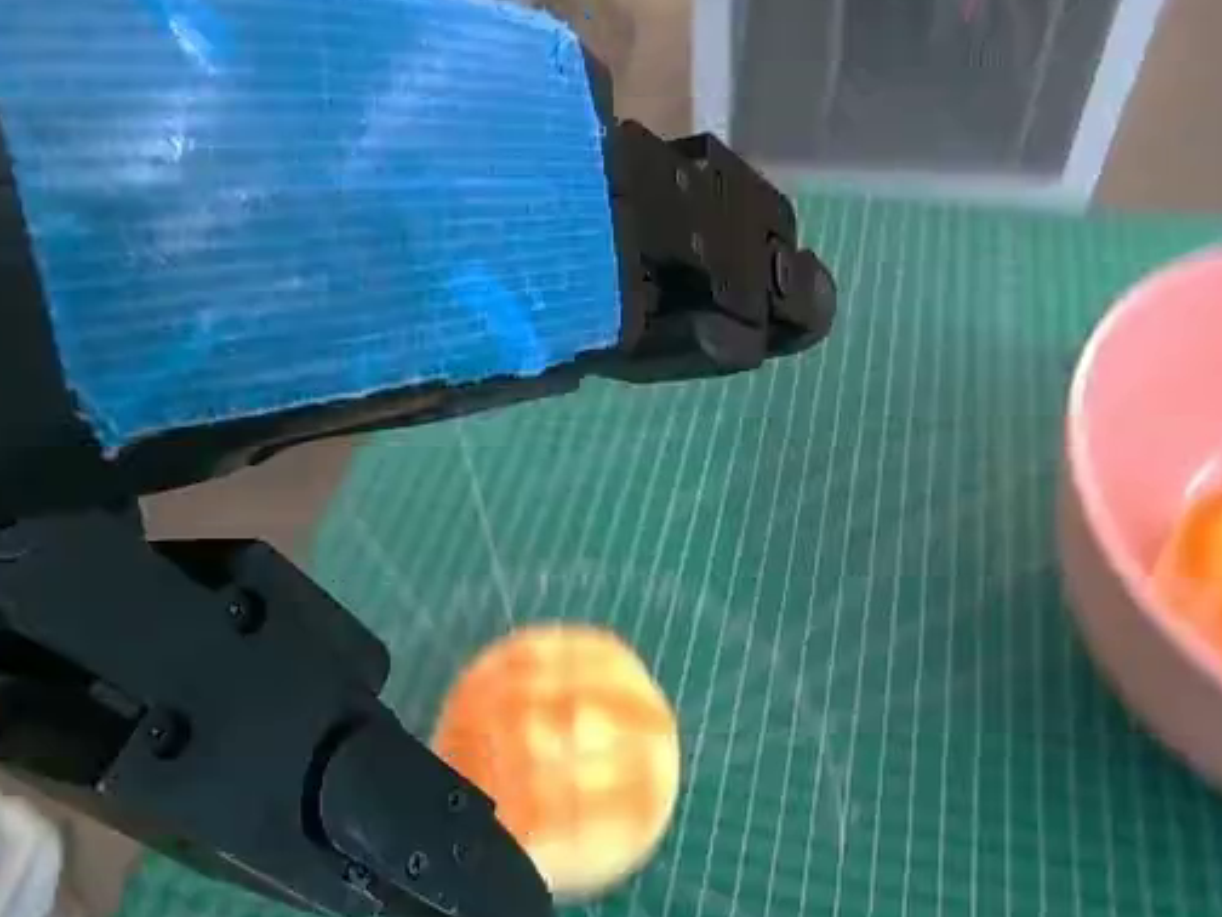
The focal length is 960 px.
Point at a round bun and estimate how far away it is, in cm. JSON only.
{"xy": [561, 724], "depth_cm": 26.9}
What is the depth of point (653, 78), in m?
1.891
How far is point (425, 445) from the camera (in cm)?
39.8
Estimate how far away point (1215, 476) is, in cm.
32.6
